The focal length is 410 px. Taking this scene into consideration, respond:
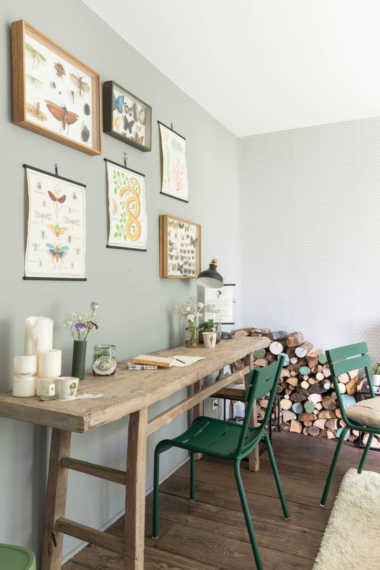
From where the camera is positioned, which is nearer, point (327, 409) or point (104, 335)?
point (104, 335)

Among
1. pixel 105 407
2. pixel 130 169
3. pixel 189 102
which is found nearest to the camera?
pixel 105 407

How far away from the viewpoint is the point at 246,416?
1.70 metres

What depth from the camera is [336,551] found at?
1.82 m

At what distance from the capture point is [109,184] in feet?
6.79

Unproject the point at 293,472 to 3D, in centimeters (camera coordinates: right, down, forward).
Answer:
(67, 122, 264)

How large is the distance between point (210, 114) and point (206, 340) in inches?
75.9

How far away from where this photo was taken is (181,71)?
263 cm

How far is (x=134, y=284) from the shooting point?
229cm

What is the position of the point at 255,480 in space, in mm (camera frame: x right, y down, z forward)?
(406, 1212, 2520)

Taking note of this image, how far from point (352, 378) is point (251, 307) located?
110cm

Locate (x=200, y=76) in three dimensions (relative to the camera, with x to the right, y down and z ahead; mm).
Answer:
(66, -1383, 2691)

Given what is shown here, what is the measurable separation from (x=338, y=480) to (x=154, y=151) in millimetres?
2337

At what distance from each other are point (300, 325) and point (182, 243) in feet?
4.99

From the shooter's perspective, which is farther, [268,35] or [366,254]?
[366,254]

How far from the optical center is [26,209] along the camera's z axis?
1613mm

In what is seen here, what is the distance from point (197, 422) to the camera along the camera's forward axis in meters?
2.21

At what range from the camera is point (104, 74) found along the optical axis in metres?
2.08

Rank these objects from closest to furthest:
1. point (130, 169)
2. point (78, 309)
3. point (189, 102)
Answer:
point (78, 309) < point (130, 169) < point (189, 102)

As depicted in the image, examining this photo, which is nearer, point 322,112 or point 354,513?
point 354,513

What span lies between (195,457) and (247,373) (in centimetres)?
70

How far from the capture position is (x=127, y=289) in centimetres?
223

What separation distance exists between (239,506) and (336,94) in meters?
2.86
